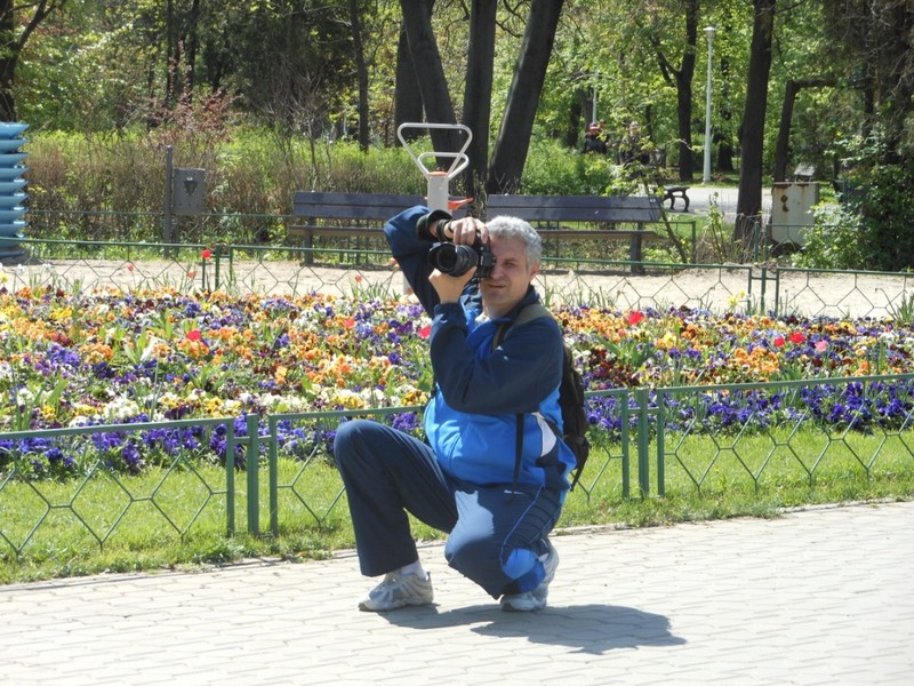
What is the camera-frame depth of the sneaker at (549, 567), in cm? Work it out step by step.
Edges: (555, 548), (503, 609)
Real size parallel to the image plane: about 23.2 cm
Size in pixels = sqrt((555 - 503)^2 + (609 - 548)^2) = 80 px
Focal length: about 3360 px
Depth = focal length * real size / size in pixels = 3360 * 23.2 / 80 = 974.4 cm
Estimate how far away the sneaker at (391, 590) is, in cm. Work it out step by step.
Edges: (358, 603), (433, 592)
Real size parallel to the image plane: about 21.6 cm
Size in pixels = sqrt((433 - 358)^2 + (603 - 592)^2) = 76 px
Depth = focal length * real size / size in pixels = 3360 * 21.6 / 76 = 954.9 cm
